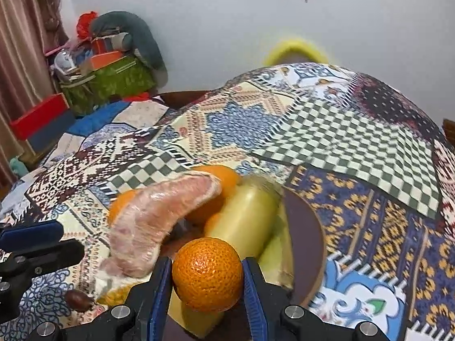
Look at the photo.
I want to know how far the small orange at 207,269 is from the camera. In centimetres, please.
10.2 cm.

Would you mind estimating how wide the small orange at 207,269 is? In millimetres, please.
31 mm.

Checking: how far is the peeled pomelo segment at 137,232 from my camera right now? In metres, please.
0.185 m.

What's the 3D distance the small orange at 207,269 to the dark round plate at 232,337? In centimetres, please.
7.8 cm.

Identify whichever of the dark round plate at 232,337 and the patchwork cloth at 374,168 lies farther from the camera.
The patchwork cloth.

